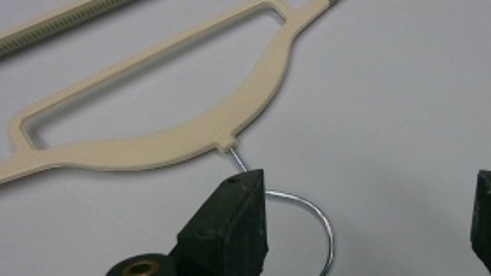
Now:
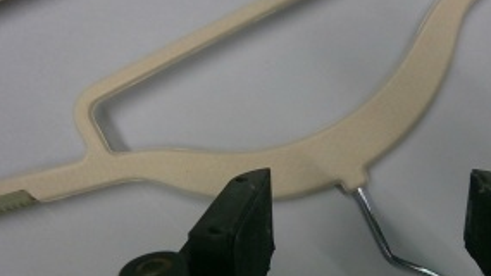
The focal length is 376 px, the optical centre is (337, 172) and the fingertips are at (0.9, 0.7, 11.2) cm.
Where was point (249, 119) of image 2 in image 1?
[147, 117]
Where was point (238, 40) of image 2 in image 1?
[138, 74]
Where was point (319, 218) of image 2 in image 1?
[202, 176]
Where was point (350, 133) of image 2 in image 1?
[220, 114]
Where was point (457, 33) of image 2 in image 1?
[289, 51]
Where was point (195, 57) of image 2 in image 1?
[106, 87]
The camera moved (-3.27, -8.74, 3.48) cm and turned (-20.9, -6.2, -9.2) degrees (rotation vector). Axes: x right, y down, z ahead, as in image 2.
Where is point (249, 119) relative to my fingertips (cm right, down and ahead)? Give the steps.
Match in image 1: (147, 117)
Lens distortion: small
Corrected for the turn = (147, 117) rotated by (20.9, 6.2, 9.2) degrees = (196, -62)
Disparity in y = -62 - 119 = -181 px
Pixels from centre = -62 - 172 = -234 px
Depth = (focal length · move down - pixels from centre · move ahead) / disparity = (376 · (-8.74) - (-234) · 3.48) / (-181) = (-3286.24 - (-814.32)) / (-181) = -2471.92 / (-181) = 13.7 cm
Right of the camera = (x - centre x) · depth / focal length = (249 - 337) · 13.7 / 376 = -3.2 cm
Down from the camera = (y - centre y) · depth / focal length = (119 - 172) · 13.7 / 376 = -1.9 cm
Offset = (right, down, depth) - fingertips = (-3.2, -1.9, 13.7) - (0.9, 0.7, 11.2) = (-4.1, -2.6, 2.5) cm
Between the fingers? no
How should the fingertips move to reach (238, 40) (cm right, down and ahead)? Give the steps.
Match in image 1: (138, 74)
Lens distortion: small
Corrected for the turn = (138, 74) rotated by (20.9, 6.2, 9.2) degrees = (187, -120)
Disparity in y = -120 - 40 = -160 px
Pixels from centre = -120 - 172 = -292 px
Depth = (focal length · move down - pixels from centre · move ahead) / disparity = (376 · (-8.74) - (-292) · 3.48) / (-160) = (-3286.24 - (-1016.16)) / (-160) = -2270.08 / (-160) = 14.2 cm
Right of the camera = (x - centre x) · depth / focal length = (238 - 337) · 14.2 / 376 = -3.7 cm
Down from the camera = (y - centre y) · depth / focal length = (40 - 172) · 14.2 / 376 = -5.0 cm
Offset = (right, down, depth) - fingertips = (-3.7, -5.0, 14.2) - (0.9, 0.7, 11.2) = (-4.6, -5.7, 3.0) cm
Between the fingers? no
